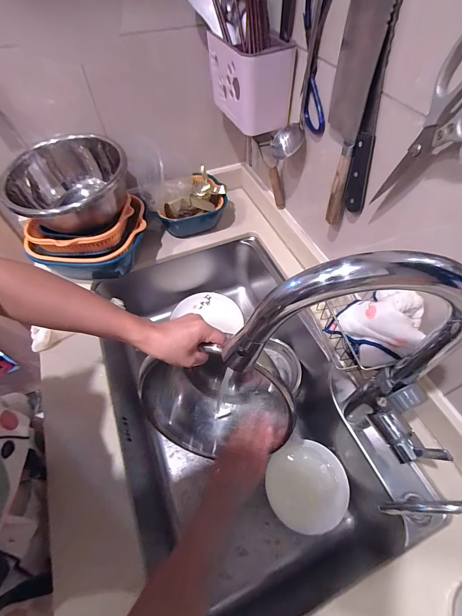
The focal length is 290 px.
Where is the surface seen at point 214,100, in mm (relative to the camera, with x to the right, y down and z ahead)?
(-35, -456, 647)

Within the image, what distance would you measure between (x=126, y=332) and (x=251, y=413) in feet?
0.913

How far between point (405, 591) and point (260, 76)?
2.638 ft

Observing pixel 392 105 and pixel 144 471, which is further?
pixel 144 471

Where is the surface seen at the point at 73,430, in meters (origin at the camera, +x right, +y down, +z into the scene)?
(-0.255, 0.201, 0.475)

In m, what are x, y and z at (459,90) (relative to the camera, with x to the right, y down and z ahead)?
(0.222, -0.210, 0.279)

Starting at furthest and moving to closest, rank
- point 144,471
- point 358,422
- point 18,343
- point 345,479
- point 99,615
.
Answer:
point 18,343, point 144,471, point 345,479, point 358,422, point 99,615

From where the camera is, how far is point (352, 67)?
41.0 centimetres

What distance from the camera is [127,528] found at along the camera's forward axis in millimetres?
402

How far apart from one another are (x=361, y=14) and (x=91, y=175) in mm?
532

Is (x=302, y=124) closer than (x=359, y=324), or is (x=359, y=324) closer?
(x=359, y=324)

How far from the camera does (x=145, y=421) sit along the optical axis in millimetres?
673

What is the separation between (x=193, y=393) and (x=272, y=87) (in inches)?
23.43

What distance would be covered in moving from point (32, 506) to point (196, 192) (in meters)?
0.652

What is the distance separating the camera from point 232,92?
0.559 meters

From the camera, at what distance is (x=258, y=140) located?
0.618 meters

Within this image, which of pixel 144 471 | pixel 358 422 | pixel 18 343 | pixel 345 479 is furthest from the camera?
pixel 18 343

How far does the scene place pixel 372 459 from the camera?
46.5 cm

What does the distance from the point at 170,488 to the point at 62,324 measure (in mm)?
415

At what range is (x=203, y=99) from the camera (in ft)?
2.200

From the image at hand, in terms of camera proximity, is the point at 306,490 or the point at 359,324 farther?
the point at 306,490

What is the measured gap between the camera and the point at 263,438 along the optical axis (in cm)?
48.0

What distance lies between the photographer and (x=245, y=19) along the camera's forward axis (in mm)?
554
